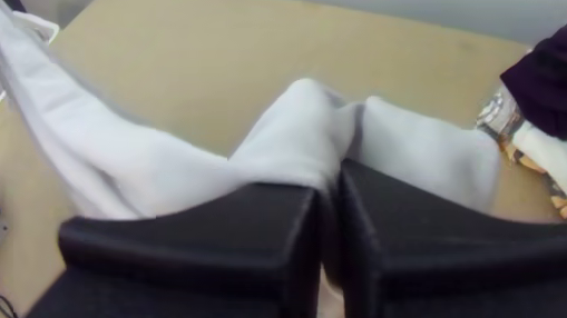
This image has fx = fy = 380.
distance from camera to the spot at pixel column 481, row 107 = 50.3 centimeters
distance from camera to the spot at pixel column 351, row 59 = 59.9 centimeters
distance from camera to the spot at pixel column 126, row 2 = 82.4 centimeters
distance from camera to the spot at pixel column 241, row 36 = 67.5 centimeters
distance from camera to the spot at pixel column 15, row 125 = 66.8 centimeters
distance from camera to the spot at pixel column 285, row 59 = 62.5 centimeters
